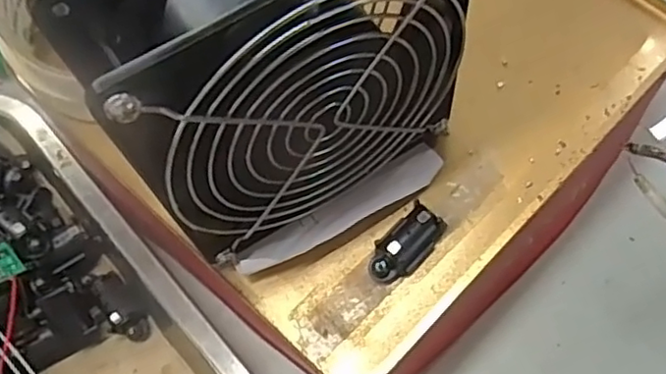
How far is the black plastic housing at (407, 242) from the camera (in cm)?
25.7
